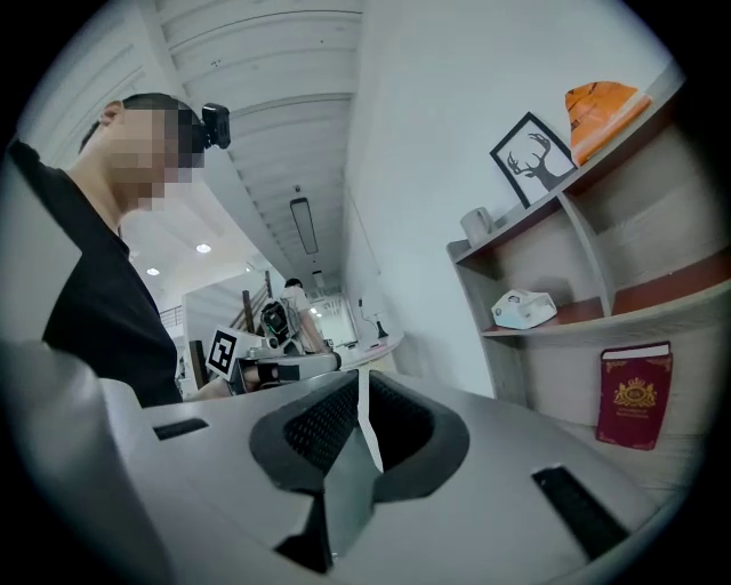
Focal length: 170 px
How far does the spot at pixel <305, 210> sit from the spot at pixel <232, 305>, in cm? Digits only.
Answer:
315.3
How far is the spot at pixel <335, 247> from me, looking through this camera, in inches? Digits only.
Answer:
133.1
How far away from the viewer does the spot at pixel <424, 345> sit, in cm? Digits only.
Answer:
102.6
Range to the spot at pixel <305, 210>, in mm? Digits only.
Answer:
1757
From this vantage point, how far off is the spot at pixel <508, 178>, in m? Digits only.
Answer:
0.289
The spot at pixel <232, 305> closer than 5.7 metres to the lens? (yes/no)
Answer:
Yes
